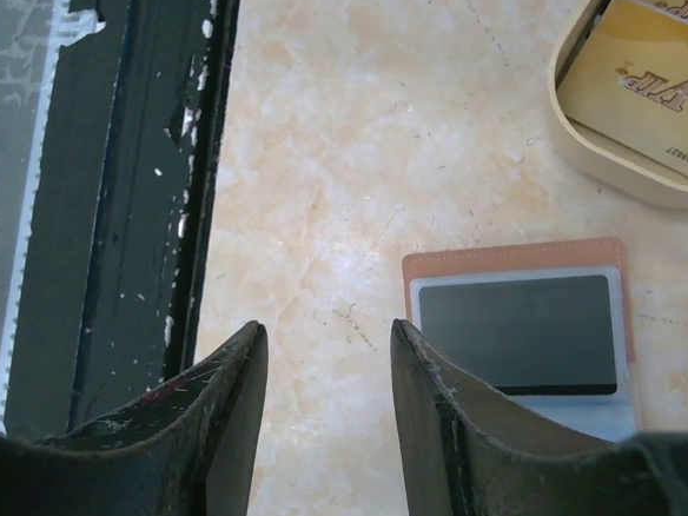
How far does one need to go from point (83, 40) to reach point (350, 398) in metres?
0.292

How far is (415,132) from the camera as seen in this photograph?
27.4 cm

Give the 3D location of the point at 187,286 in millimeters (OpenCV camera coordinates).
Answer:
(-94, 17, 305)

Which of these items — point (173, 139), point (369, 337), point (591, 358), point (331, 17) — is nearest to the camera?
point (591, 358)

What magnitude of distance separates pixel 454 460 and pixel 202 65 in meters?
0.306

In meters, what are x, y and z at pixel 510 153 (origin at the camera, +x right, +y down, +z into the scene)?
(0.084, -0.053, 0.259)

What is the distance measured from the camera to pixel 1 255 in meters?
0.342

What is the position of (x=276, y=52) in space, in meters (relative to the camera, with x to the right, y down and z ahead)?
(-0.041, -0.123, 0.304)

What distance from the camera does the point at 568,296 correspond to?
0.762 ft

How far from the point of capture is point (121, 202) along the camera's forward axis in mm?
323

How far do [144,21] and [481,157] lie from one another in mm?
236

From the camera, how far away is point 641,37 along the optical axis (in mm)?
227

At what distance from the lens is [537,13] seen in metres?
0.262

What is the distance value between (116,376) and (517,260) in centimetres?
24.4

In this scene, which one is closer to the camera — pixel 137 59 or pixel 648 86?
pixel 648 86

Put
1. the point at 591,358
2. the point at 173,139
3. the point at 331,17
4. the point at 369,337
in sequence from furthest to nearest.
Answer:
the point at 173,139 → the point at 331,17 → the point at 369,337 → the point at 591,358

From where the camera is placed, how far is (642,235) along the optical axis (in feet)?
0.779

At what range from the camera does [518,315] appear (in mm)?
238

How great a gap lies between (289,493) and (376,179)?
0.579 ft

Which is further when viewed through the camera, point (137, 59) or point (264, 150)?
point (137, 59)

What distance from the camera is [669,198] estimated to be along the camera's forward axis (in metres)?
0.212

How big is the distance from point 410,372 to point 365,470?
0.575 ft
